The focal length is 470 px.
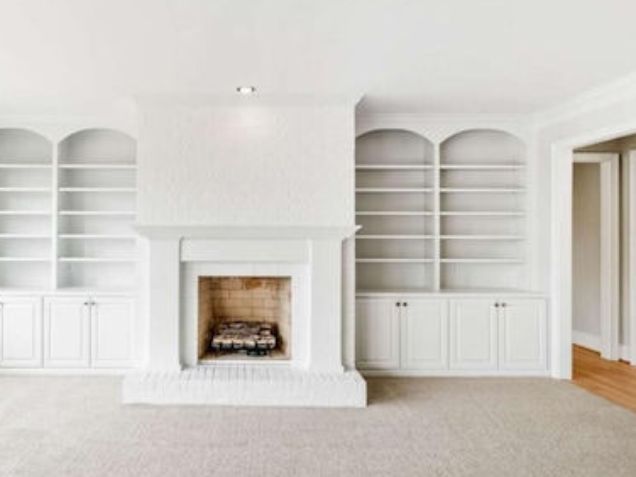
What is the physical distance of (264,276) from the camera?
13.9ft

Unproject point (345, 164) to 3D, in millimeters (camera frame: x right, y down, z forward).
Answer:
(219, -659, 4271)

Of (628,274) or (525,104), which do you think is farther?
(628,274)

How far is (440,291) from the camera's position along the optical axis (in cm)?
497

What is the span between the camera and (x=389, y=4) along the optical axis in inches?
98.1

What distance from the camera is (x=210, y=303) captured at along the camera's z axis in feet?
14.8

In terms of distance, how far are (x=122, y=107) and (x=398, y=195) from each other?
2995 millimetres

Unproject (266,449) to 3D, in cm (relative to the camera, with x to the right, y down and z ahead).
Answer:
(-35, 137, 307)

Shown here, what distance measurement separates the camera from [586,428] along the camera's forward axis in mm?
3729

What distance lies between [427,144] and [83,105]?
3.55 meters

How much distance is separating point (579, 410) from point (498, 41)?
291 cm

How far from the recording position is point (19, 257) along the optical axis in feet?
14.8

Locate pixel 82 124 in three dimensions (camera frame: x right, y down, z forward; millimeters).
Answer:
(-2425, -1173, 4498)

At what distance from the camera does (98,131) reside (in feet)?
15.5

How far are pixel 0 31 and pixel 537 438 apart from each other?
170 inches

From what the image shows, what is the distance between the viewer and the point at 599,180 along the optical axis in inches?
233

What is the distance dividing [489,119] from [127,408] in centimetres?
441

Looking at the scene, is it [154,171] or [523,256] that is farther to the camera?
[523,256]

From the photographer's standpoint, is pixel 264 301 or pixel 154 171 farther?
pixel 264 301

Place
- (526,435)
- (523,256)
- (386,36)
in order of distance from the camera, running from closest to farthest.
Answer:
(386,36) → (526,435) → (523,256)

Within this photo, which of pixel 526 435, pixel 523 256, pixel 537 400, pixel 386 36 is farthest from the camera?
pixel 523 256

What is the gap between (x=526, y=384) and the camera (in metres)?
4.70

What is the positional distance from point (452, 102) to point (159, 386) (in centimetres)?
362
